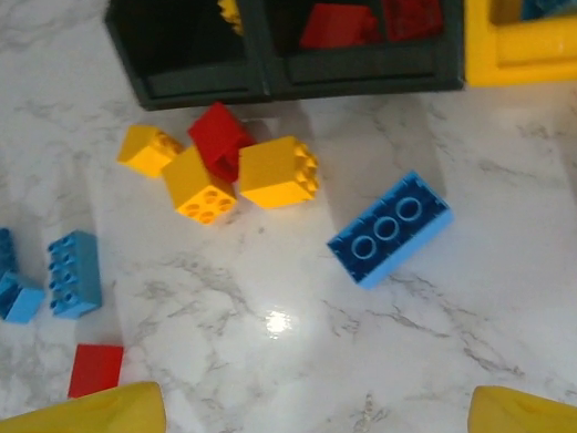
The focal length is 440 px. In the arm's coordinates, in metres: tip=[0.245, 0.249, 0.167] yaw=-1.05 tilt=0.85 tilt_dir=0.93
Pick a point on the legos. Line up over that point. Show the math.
Legos: pixel (390, 243)
Spot straight below the gripper: (439, 396)
Gap right in the image: about -0.016 m
Gap up in the image: about 0.080 m
Image right, in the arm's axes = (cos(yaw), sin(yaw)) = (cos(-1.05), sin(-1.05)) = (0.498, -0.867)
Image up, in the arm's axes = (-sin(yaw), cos(yaw)) = (0.867, 0.498)
Move = gap right * image right + gap up * image up = -0.016 * (0.498, -0.867) + 0.080 * (0.867, 0.498) = (0.061, 0.054) m
New position = tip + move = (0.245, 0.249) + (0.061, 0.054) = (0.306, 0.303) m
Length of the move = sqrt(0.061^2 + 0.054^2) = 0.081 m
Lined up before moving (within 0.02 m)? 0.081 >= 0.02, so no
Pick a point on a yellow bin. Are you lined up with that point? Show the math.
Yellow bin: pixel (558, 42)
Spot straight below the gripper: (439, 396)
Gap right in the image: about 0.078 m
Gap up in the image: about 0.160 m
Image right, in the arm's axes = (cos(yaw), sin(yaw)) = (cos(-1.05), sin(-1.05)) = (0.498, -0.867)
Image up, in the arm's axes = (-sin(yaw), cos(yaw)) = (0.867, 0.498)
Move = gap right * image right + gap up * image up = 0.078 * (0.498, -0.867) + 0.160 * (0.867, 0.498) = (0.178, 0.012) m
New position = tip + move = (0.245, 0.249) + (0.178, 0.012) = (0.423, 0.261) m
Length of the move = sqrt(0.178^2 + 0.012^2) = 0.178 m
Lined up (within 0.02 m)? 0.178 >= 0.02, so no
